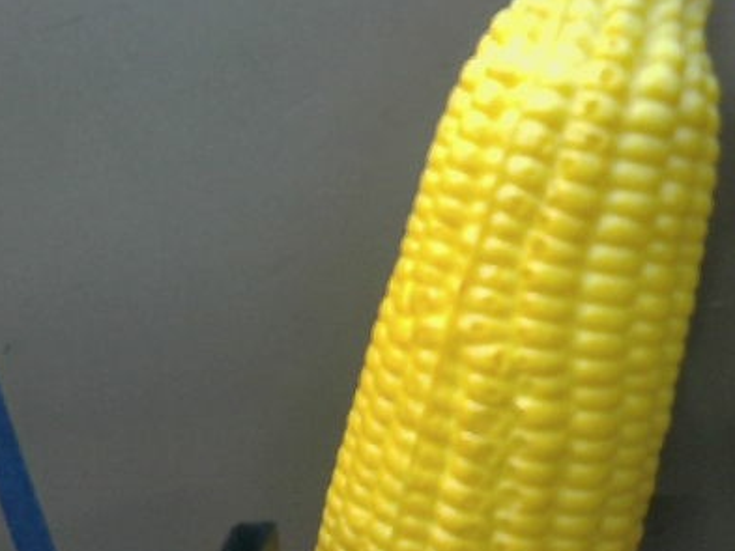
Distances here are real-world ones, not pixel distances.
> Please determine how far apart point (111,505) and point (326,79) are.
Close to 10.5 centimeters.
> How much distance lies between point (25,320) and point (275,484), point to point?
Close to 6.3 centimeters.
> Point (371,471) — depth?
Depth: 13.4 centimeters.
> Depth ordering question: point (25,320) in front of point (326,79) relative to the camera? Return a boolean.
false
> At what distance from the camera does point (388,135) appear?
Depth: 15.6 centimeters.
